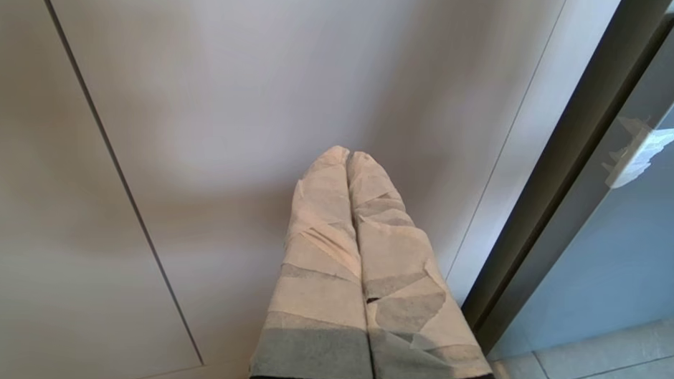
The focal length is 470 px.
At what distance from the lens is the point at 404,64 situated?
46.1cm

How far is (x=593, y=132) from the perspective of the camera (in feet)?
1.974

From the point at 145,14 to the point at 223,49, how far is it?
6.7 cm

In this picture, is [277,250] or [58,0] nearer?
[58,0]

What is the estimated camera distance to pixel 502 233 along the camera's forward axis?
2.712 feet

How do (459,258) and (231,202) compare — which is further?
(459,258)

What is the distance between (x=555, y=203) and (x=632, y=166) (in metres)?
0.148

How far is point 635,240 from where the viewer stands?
2.391 ft

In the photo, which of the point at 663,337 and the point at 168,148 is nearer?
the point at 168,148

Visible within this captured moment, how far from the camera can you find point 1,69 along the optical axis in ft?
1.120

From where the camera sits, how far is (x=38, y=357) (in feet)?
2.238

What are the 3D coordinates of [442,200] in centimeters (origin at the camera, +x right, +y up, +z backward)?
(14.6, -1.6, -66.6)

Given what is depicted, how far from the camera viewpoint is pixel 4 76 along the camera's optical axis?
0.346 meters

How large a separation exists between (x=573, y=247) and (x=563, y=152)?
0.473 ft

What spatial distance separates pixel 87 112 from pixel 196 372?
2.184 ft

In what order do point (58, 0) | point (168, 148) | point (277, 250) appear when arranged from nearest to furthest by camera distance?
point (58, 0)
point (168, 148)
point (277, 250)

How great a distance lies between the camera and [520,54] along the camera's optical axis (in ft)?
1.637

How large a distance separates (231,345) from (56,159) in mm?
535

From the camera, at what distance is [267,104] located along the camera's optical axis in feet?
1.466

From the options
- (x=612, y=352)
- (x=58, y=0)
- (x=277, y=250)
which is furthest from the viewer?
(x=612, y=352)

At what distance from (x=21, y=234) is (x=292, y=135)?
310mm

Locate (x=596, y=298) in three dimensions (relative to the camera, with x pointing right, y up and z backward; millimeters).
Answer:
(476, -201, -888)

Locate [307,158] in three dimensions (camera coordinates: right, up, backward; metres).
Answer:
(-0.035, 0.034, -0.519)
